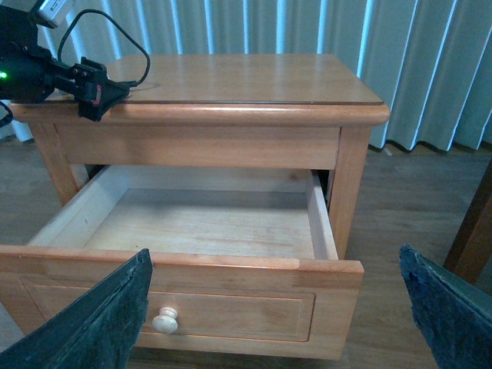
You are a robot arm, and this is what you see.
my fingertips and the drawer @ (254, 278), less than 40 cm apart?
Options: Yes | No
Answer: Yes
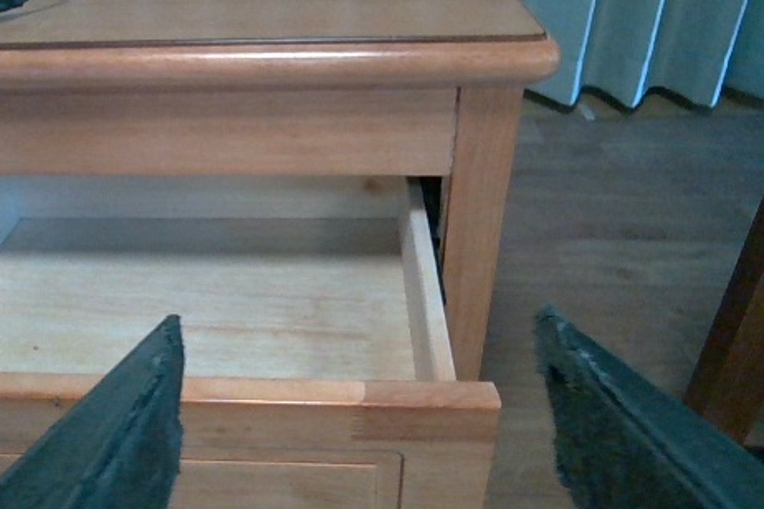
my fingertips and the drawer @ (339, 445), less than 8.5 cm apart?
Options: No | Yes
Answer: No
